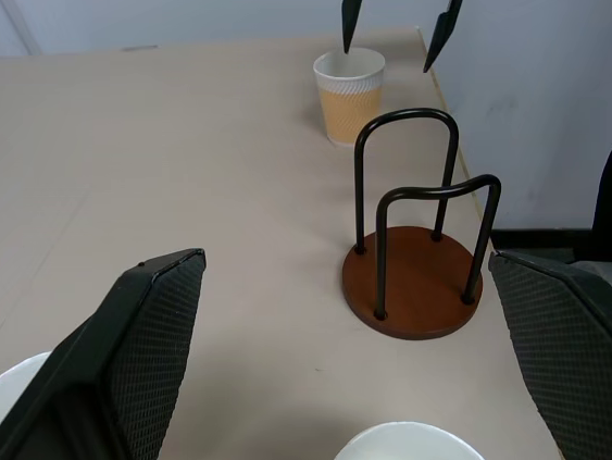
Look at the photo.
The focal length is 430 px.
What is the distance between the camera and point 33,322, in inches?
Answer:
12.9in
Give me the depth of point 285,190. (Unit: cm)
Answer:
40.9cm
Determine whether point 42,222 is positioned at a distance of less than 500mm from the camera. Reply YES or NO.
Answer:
YES
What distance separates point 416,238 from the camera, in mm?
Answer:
344mm
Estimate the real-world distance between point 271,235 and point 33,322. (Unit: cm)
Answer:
20.0cm
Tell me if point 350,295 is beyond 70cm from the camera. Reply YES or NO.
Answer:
NO
